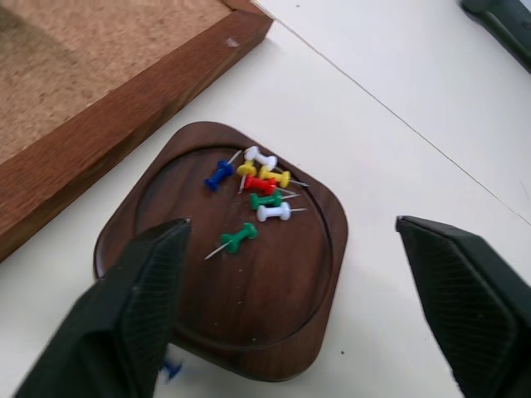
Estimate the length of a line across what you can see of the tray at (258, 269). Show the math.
Actual size ≈ 9.2 cm
Endpoints: (131, 190), (329, 314)
Size in the image = √((329 − 131)² + (314 − 190)²) = 234 px
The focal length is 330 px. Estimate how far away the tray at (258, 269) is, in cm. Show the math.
Distance from the camera = focal length × actual size / size in the image = 330 × 9.2 / 234 = 13.0 cm
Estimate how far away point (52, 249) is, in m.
0.108
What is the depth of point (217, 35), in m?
0.170
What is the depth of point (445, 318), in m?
0.076
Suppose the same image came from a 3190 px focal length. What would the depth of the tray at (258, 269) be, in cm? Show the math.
Distance from the camera = focal length × actual size / size in the image = 3190 × 9.2 / 234 = 125.4 cm
